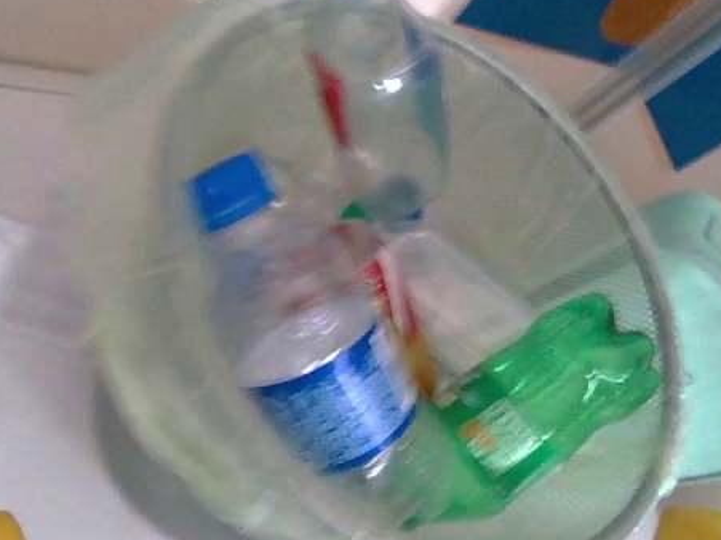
<question>If the green bottle located at 576,374 and the blue cap located at 232,189 are sorted by x with reverse=True, which ends up last, the blue cap located at 232,189 or the green bottle located at 576,374?</question>
<answer>The blue cap.</answer>
<question>If the camera image is displayed rotated a half-turn, which side, right or left, would the blue cap located at 232,189 be on relative to the green bottle located at 576,374?</question>
<answer>Right.</answer>
